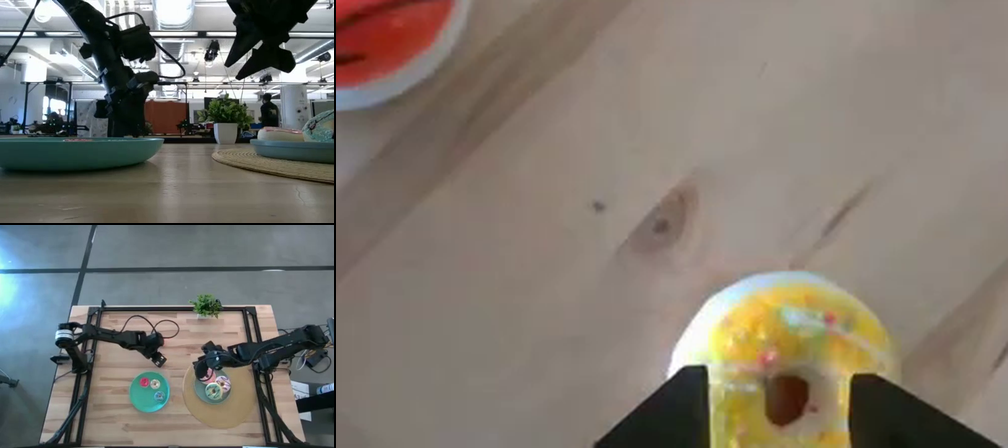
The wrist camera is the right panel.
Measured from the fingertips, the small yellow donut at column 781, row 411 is 3.1 cm away.
